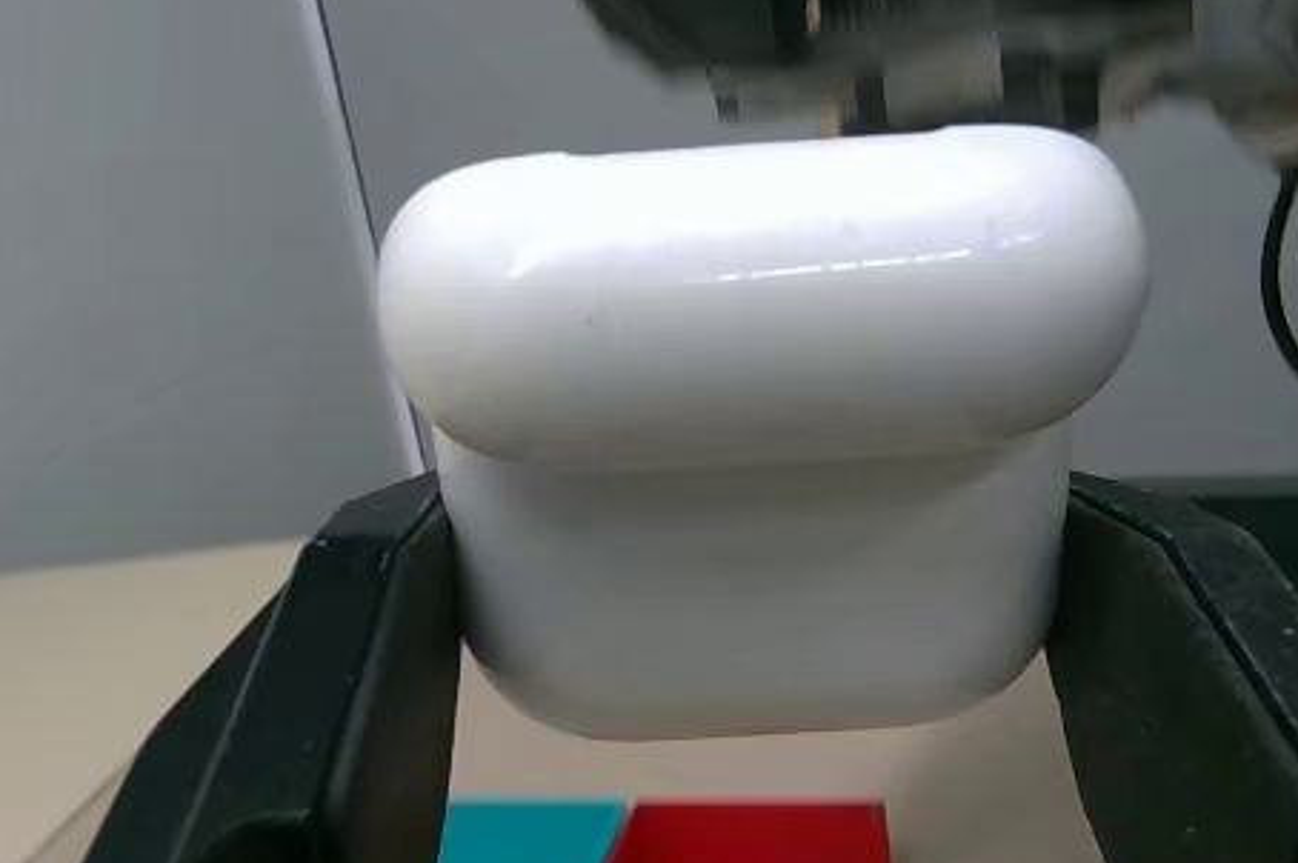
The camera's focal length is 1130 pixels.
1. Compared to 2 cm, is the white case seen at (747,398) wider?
Yes.
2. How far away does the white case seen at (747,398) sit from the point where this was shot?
7.3 cm.
